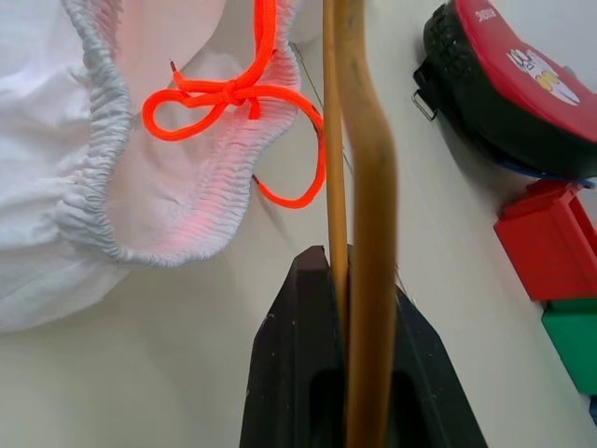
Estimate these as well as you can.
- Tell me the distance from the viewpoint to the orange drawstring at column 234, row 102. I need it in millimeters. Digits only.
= 124
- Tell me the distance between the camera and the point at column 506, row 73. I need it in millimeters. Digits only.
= 331
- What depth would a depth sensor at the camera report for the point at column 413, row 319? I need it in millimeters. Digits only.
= 68
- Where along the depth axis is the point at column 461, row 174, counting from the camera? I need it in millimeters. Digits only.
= 403
